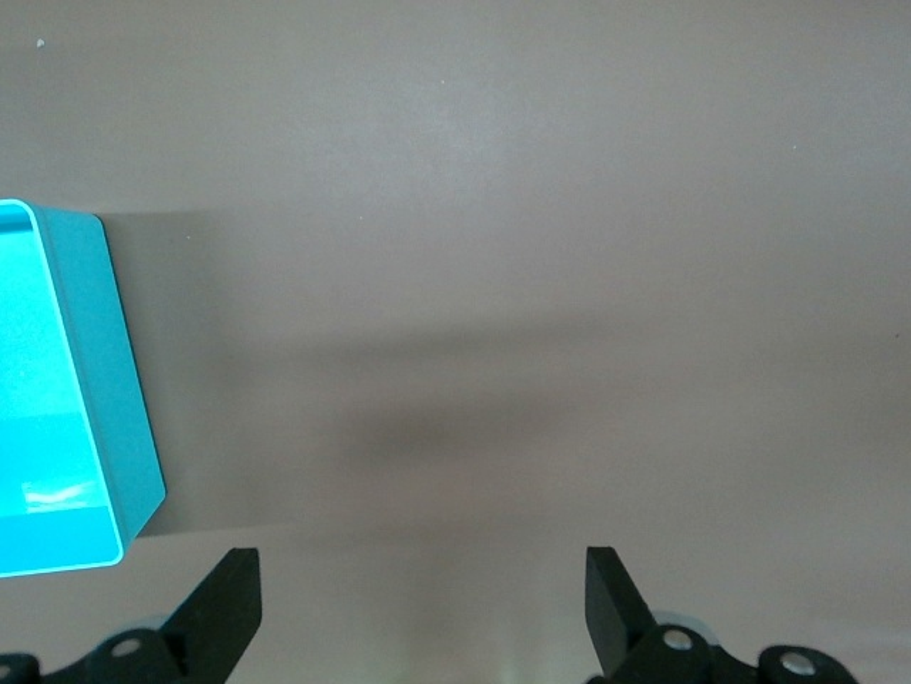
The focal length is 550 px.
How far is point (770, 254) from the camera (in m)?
0.548
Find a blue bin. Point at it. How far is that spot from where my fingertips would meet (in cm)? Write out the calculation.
Where the fingertips would meet: at (425, 557), depth ≈ 16.4 cm
Blue bin: at (80, 473), depth ≈ 57.7 cm
Forward = object depth − fingertip depth = 57.7 − 16.4 = 41.3 cm
Right of the fingertips ≈ -39.1 cm
Down from the fingertips ≈ 7.0 cm
Straight-line distance = √(forward² + right² + down²) = √(41.3² + (-39.1)² + 7.0²) = 57.3 cm
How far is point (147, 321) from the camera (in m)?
0.547
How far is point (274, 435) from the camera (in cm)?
57.8
